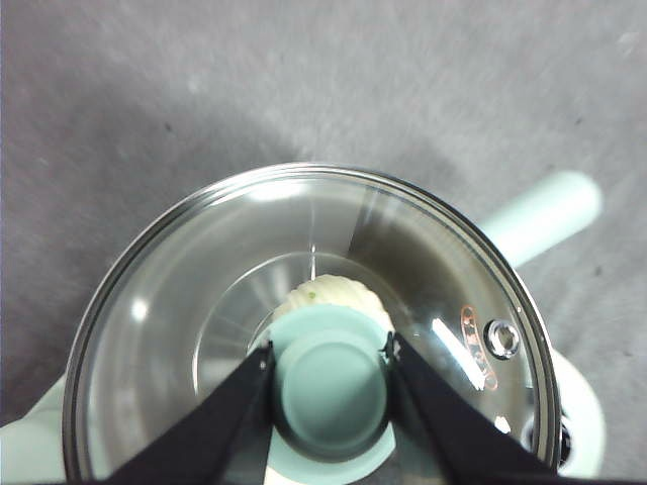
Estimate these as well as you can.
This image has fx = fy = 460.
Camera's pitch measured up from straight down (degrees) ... 15
